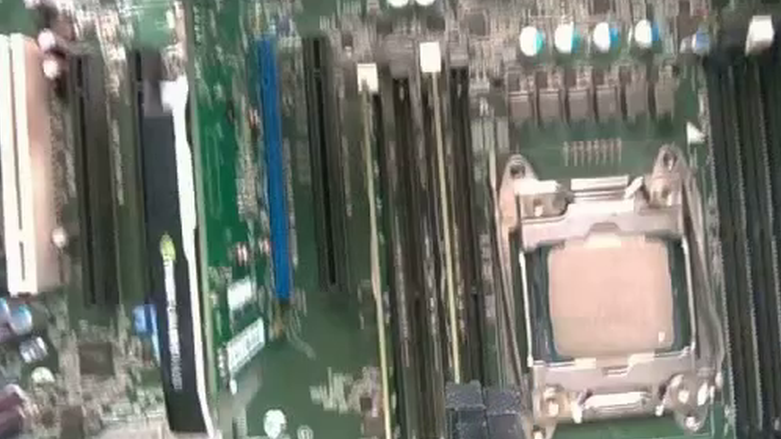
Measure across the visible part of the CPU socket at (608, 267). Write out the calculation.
True size ≈ 8.2 cm
Edges: (596, 179), (630, 415)
Apparent size = √((630 - 596)² + (415 - 179)²) = 238 px
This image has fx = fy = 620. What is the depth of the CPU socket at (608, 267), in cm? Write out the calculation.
Distance = focal length · true size / apparent size = 620 · 8.2 / 238 = 21.4 cm
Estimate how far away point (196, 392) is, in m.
0.154
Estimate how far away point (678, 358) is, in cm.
21.2
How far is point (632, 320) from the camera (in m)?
0.211
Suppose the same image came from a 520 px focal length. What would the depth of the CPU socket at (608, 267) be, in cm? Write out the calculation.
Distance = focal length · true size / apparent size = 520 · 8.2 / 238 = 17.9 cm
